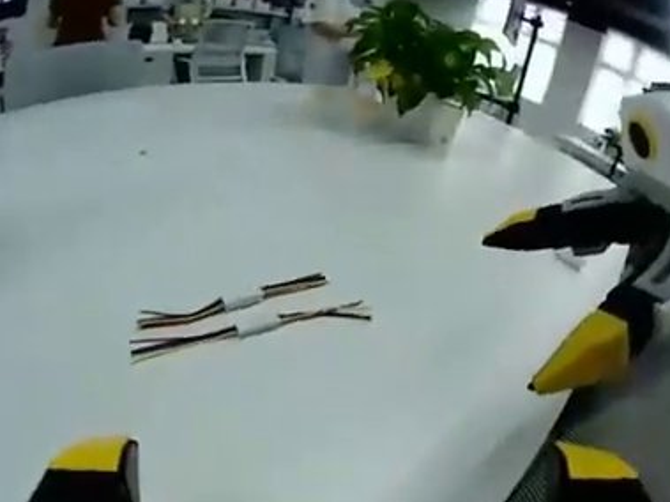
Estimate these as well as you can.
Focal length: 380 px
> Tell me how far into the scene the seated person near <82, 9> sits, measured from the camera. [cm] Leave out the unit.
148.5
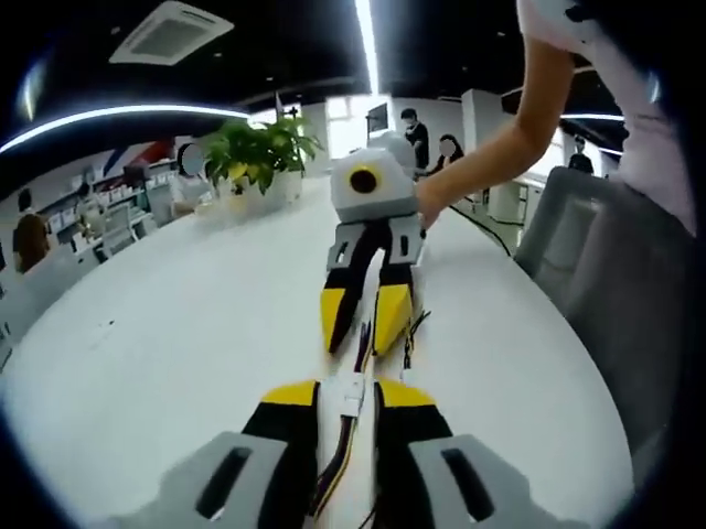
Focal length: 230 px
> Tell me how far into the scene the small white connector near <352, 393> sits, measured from the camera. [cm] Leave out the unit.
13.8
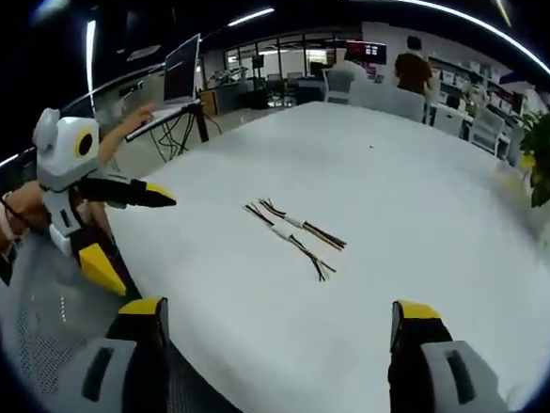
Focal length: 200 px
> Tell me how far into the scene the laptop near <180, 73> sits, measured from the camera. [cm] Leave out the unit.
53.6
